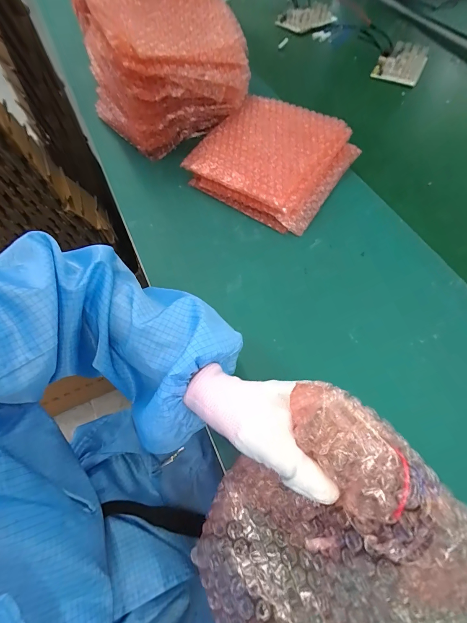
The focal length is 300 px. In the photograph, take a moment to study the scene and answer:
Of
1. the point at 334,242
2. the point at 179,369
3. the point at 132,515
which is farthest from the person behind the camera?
the point at 334,242

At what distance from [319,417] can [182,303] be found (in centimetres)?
14.9

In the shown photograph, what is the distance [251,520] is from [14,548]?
15.1 cm

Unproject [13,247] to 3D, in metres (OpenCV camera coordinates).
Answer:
(-0.205, -0.060, 0.279)

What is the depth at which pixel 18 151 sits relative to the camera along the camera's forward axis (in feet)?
1.842

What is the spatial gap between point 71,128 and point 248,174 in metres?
0.541

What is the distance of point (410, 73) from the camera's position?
621mm

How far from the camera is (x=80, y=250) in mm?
311

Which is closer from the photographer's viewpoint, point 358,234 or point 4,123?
point 358,234

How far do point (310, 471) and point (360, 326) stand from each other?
216 millimetres

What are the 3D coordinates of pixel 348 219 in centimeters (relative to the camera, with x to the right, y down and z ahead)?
(15.8, -12.7, 41.0)

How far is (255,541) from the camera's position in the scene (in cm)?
21.7

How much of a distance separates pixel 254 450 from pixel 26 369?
175mm

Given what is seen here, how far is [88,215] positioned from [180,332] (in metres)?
0.622

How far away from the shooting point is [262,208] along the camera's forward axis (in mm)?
405

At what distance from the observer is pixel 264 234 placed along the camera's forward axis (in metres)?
0.403

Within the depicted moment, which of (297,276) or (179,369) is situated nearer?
(179,369)

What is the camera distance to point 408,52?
0.644 m

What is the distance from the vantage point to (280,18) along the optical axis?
2.390 ft

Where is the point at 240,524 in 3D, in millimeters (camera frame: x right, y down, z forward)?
(5, 159, 224)

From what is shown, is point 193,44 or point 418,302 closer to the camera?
point 418,302

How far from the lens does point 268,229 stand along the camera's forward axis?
0.408m

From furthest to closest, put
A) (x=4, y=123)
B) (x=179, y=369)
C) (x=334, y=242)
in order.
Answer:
(x=4, y=123), (x=334, y=242), (x=179, y=369)
